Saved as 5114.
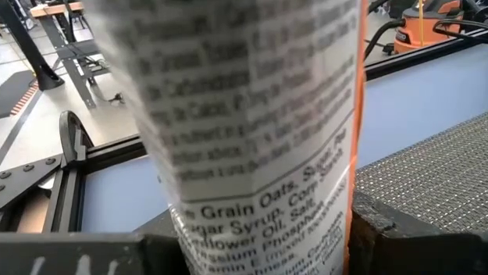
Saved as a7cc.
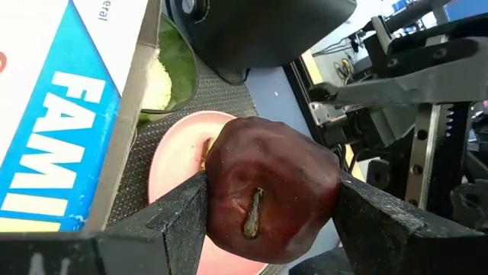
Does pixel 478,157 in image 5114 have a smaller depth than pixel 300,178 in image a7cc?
no
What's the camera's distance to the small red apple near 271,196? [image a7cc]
approximately 90 mm
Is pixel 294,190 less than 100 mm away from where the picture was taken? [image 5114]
yes
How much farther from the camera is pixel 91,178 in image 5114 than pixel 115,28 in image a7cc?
171 mm
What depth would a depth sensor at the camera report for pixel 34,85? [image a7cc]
approximately 78 mm
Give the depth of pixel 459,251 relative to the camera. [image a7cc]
approximately 43 mm
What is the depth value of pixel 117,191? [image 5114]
approximately 239 mm
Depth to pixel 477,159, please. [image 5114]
approximately 234 mm
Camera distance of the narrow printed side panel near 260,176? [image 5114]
approximately 47 mm
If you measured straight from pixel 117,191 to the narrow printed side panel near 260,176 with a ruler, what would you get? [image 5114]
approximately 232 mm
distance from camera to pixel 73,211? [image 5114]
approximately 207 mm
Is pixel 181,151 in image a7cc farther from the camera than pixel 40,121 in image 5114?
no
